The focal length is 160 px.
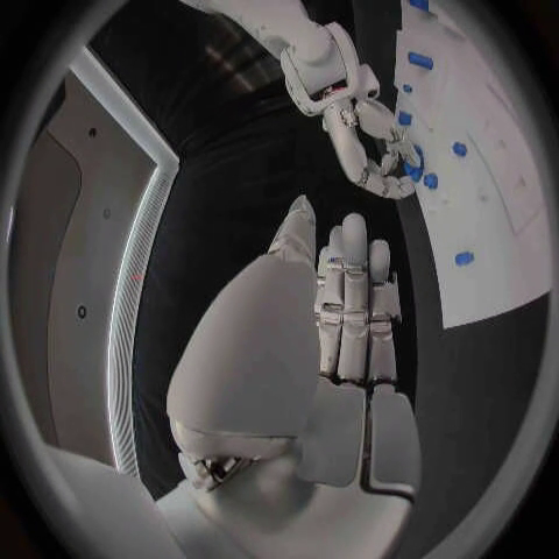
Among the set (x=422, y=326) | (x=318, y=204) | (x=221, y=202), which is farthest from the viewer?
(x=221, y=202)

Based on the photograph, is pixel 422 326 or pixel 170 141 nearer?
pixel 422 326

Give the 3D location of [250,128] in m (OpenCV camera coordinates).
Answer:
(-0.274, -1.018, 1.084)

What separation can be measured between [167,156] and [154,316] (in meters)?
1.390

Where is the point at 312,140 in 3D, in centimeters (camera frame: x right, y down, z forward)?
(18.0, -69.1, 82.5)

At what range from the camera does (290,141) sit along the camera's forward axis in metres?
0.886

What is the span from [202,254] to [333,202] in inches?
31.77

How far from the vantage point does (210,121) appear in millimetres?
1139

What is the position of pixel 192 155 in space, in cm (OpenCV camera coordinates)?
(-101.2, -110.9, 138.2)

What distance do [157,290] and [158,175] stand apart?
1.046m

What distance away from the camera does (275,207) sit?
2.630 feet

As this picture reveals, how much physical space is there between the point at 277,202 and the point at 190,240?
67.7 centimetres

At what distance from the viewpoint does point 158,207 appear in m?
1.300

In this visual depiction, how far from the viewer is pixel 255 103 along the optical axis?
39.94 inches

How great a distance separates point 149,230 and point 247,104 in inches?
51.98

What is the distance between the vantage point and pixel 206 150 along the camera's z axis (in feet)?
4.167

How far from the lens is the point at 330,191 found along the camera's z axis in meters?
0.703

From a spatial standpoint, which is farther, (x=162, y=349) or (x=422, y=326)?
(x=162, y=349)

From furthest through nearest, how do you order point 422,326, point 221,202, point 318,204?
point 221,202
point 318,204
point 422,326

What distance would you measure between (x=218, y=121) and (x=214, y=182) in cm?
61.1

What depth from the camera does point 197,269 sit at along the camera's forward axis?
90.9 cm

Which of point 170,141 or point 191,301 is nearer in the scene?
point 191,301

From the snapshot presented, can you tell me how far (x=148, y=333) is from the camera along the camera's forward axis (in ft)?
3.231
